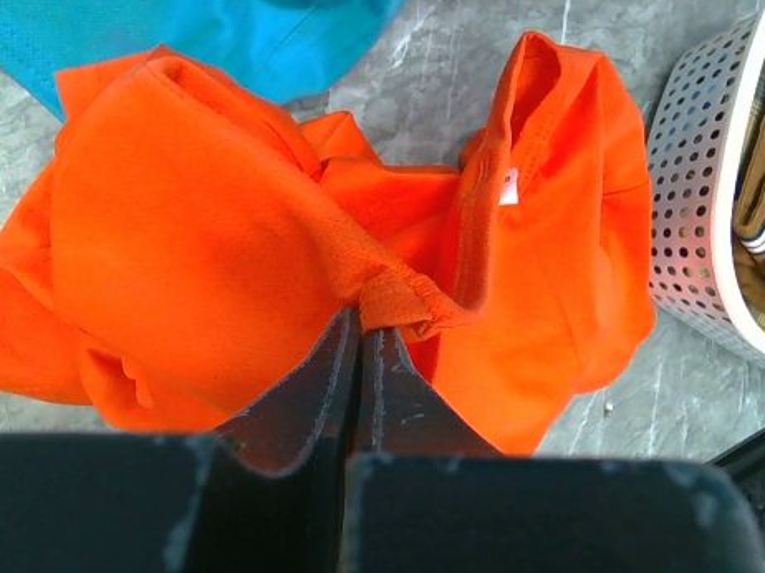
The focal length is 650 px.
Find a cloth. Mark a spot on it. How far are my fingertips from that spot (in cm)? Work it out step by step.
Where the fingertips would meet: at (369, 328), depth ≈ 14.9 cm
Cloth: at (196, 231), depth ≈ 16.7 cm
Ahead = object depth − fingertip depth = 16.7 − 14.9 = 1.8 cm
Right of the fingertips ≈ -4.5 cm
Down from the fingertips ≈ -2.3 cm
Straight-line distance = √(ahead² + right² + down²) = √(1.8² + (-4.5)² + (-2.3)²) = 5.4 cm
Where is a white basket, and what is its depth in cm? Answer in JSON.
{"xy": [701, 123], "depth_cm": 38.4}
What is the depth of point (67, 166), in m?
0.17
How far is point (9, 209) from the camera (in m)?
0.25
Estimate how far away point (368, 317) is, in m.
0.14
